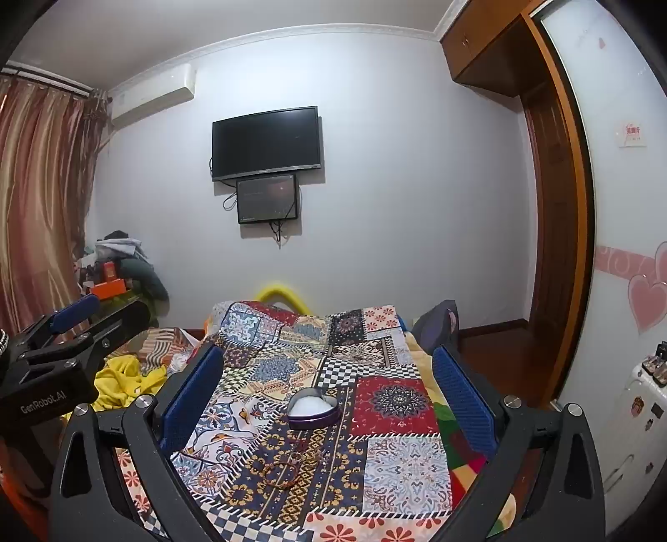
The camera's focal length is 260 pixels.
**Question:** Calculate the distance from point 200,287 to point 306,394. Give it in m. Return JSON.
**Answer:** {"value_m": 1.53}

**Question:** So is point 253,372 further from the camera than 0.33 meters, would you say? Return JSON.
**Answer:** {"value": true}

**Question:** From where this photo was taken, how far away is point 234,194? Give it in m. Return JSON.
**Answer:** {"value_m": 1.61}

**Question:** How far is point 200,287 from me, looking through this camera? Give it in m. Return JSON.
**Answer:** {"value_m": 1.74}

